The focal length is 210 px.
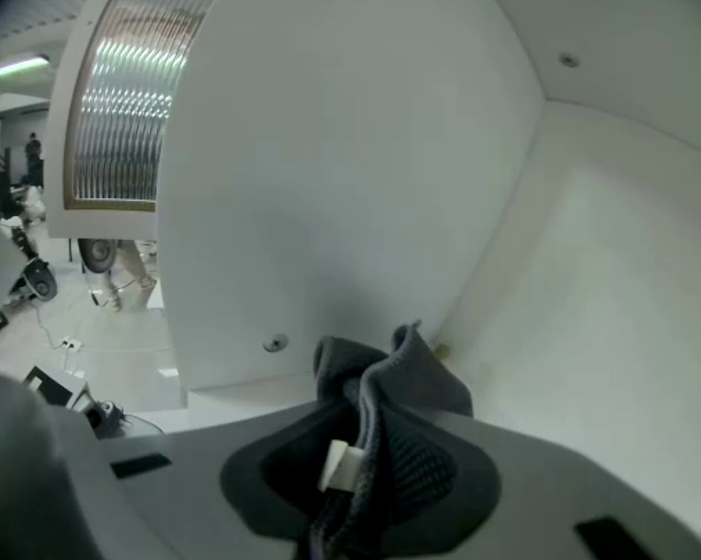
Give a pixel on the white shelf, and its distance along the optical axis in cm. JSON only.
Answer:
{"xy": [208, 405], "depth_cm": 10.3}

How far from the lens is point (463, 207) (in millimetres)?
138

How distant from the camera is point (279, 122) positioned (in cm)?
6.7

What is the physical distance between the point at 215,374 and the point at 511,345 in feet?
0.778

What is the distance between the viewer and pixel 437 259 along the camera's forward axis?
15.3 centimetres

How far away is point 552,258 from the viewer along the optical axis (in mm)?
134

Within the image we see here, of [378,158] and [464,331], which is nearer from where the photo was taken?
[378,158]

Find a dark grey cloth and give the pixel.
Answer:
[394, 368]

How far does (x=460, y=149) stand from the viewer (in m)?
0.110

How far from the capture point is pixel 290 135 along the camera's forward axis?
71 millimetres

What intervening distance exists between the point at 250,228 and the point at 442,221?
4.66 inches

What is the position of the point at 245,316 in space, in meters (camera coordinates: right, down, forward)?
(-0.052, 0.018, 0.099)

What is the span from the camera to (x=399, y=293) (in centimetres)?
15.1

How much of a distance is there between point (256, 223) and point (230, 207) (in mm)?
12

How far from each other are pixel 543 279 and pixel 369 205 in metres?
0.166

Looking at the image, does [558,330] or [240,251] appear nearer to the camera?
[240,251]

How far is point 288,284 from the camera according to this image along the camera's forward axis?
0.103m

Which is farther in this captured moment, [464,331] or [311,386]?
[464,331]

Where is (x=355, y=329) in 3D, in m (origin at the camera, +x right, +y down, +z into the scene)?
(0.003, 0.035, 0.148)

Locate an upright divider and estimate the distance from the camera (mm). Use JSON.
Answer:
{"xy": [340, 176], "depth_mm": 89}
